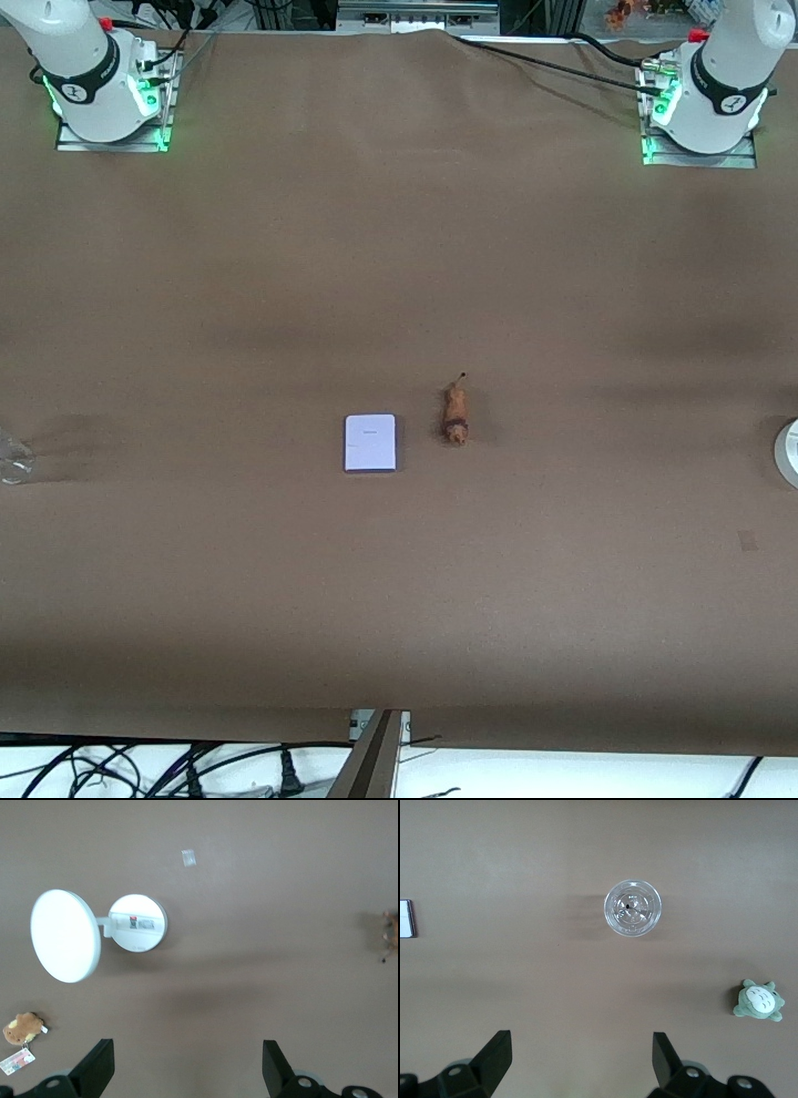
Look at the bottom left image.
(1) Is the distance from the camera to the tag at column 17, row 1060 smaller than the distance from the camera to the white round-based stand at column 139, row 924? Yes or no?
Solution: No
(2) What distance separates the table at column 188, row 1061 from the tag at column 17, row 1060, in centimeters? Round it.
Solution: About 41 cm apart.
(3) How far is the white round-based stand at column 139, row 924 from the spot at pixel column 235, row 1059, in centimeters? Round it.
Solution: Estimated: 39 cm.
(4) What's the distance between the spot at pixel column 109, row 1018 and the spot at pixel column 14, row 975, in centimeters? Round it.
Solution: That's roughly 24 cm.
(5) What depth does the camera see the spot at pixel column 222, row 1019 at, in centimeters? Round it.
Solution: The spot at pixel column 222, row 1019 sits about 58 cm away.
(6) From this vantage point, how far off is the table at column 188, row 1061, in centimeters? Round it.
Solution: Looks like 60 cm.
(7) What's the camera depth reading for the spot at pixel column 157, row 852, in centimeters? Round it.
Solution: About 52 cm.
